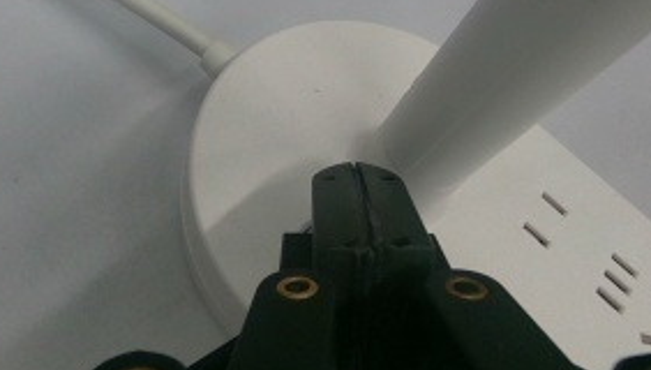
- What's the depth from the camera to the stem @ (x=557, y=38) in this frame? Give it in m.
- Approx. 0.071 m.
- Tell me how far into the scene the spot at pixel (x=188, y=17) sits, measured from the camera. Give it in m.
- Approx. 0.167 m.
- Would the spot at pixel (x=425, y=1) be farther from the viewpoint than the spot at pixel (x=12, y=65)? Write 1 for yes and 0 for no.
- 1
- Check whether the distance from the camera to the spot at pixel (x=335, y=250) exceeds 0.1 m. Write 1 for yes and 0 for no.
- 0
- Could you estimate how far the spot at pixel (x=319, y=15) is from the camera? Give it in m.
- Approx. 0.186 m.
